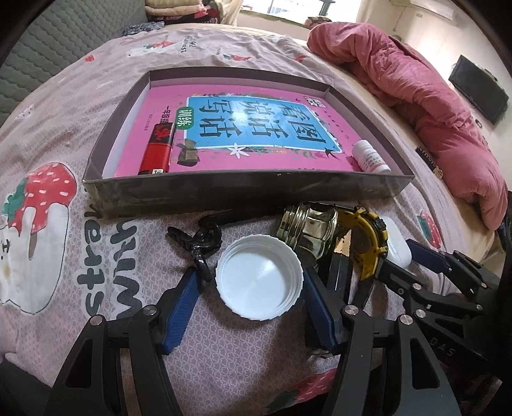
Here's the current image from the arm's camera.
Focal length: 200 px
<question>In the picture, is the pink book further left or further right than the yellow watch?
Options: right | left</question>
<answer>left</answer>
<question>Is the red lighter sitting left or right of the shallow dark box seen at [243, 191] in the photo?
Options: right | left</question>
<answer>left</answer>
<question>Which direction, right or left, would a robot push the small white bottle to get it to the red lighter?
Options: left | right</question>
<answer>left</answer>
